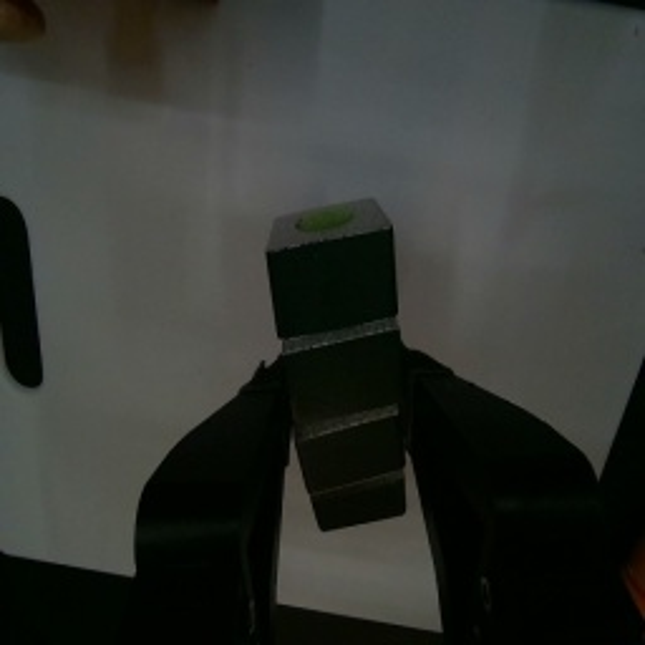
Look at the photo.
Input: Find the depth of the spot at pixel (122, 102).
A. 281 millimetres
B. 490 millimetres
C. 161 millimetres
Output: C
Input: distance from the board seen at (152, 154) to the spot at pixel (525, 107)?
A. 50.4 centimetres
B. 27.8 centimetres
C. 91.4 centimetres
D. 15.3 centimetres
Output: D
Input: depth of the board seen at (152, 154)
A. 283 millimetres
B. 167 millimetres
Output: B
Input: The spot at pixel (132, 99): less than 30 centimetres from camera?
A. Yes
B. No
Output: A
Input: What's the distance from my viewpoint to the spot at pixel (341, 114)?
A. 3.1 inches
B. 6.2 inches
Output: B
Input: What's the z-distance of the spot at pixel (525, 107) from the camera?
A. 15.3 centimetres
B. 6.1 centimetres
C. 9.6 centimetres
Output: A
